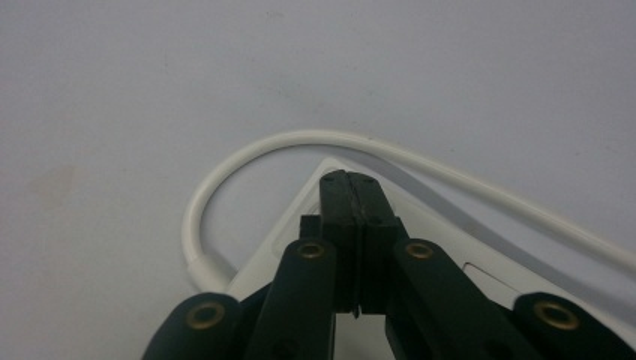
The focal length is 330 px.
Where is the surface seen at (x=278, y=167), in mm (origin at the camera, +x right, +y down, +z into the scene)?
(-18, -6, 150)

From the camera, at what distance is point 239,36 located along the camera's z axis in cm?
18.3

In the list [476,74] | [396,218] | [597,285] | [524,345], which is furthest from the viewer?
[476,74]

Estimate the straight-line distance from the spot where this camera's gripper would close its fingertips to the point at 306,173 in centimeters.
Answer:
4.0

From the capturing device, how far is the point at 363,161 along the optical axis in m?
0.150

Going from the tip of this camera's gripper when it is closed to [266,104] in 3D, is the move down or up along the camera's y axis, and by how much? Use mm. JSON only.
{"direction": "up", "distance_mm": 45}

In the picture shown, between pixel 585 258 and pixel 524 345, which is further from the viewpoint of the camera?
pixel 585 258

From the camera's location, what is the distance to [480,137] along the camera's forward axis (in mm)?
154

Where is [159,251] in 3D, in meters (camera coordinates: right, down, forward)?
(-0.067, 0.030, 0.138)

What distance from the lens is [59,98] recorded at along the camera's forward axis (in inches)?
6.74

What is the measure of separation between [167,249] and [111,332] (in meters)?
0.036

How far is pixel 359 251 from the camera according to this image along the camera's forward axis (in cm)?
7.7

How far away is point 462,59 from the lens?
6.74 inches

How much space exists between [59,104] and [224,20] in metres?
0.099

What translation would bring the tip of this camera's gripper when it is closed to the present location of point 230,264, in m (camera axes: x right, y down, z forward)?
(-0.045, 0.028, 0.022)

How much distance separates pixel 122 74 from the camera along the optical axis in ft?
0.578

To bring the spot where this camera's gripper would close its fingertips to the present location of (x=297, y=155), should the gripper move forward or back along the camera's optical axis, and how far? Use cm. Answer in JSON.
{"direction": "forward", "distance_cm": 3.9}

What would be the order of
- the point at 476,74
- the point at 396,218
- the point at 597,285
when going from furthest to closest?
1. the point at 476,74
2. the point at 597,285
3. the point at 396,218

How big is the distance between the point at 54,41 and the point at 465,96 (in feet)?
0.760

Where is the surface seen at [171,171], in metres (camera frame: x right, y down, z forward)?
(-0.068, -0.004, 0.152)

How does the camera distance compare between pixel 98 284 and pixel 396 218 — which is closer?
pixel 396 218

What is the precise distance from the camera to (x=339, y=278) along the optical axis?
0.078m

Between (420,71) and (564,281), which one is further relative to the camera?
(420,71)

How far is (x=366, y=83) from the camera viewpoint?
0.550ft

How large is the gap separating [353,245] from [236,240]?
7.5 cm

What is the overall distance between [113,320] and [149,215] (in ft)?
0.142

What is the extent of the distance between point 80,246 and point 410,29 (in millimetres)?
195
